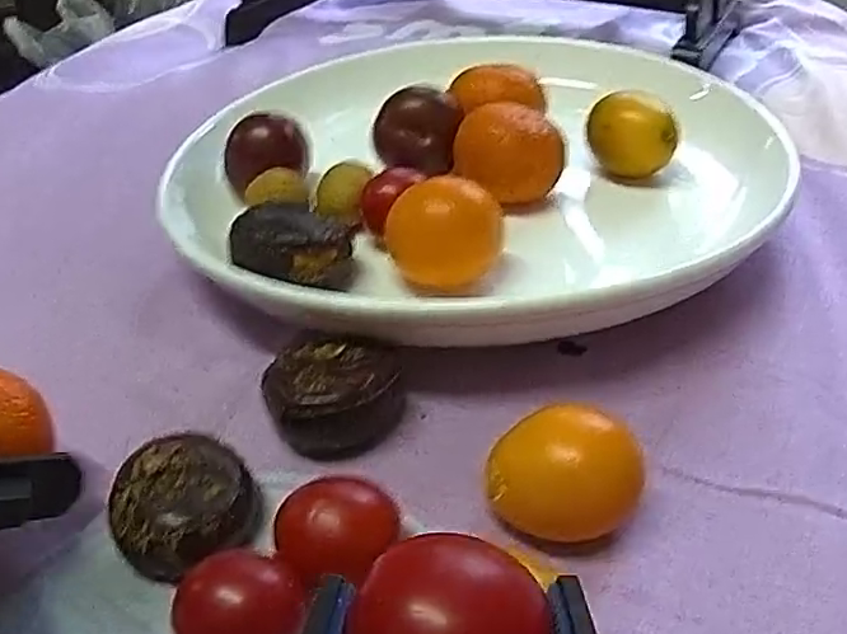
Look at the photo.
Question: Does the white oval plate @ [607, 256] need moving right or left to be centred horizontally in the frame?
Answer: left

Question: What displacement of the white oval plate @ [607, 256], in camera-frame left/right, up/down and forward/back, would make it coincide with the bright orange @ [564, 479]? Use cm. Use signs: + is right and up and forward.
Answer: (-3.0, -7.1, -9.4)

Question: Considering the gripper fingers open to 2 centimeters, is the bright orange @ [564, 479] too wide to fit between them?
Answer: Yep.

